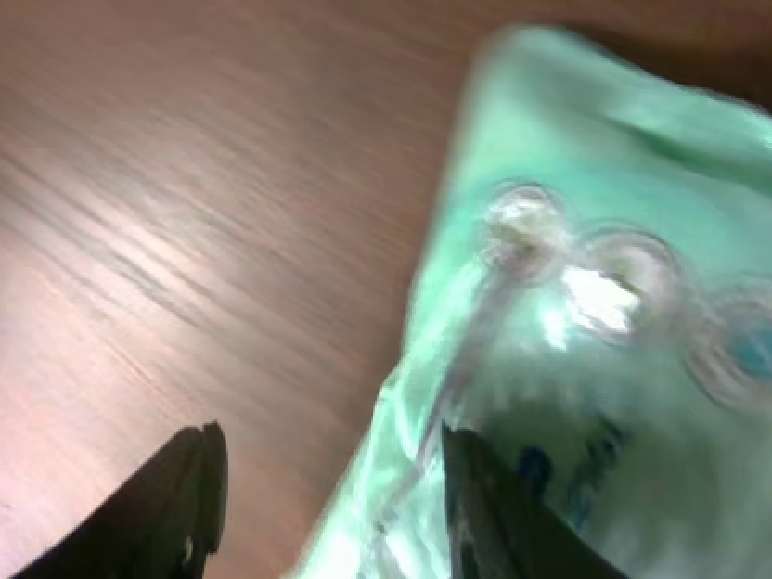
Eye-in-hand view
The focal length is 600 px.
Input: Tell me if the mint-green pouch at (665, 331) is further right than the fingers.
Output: Yep
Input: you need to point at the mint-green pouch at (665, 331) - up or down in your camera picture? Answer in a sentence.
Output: To face the mint-green pouch at (665, 331) head-on, the arm should shift in its camera frame up.
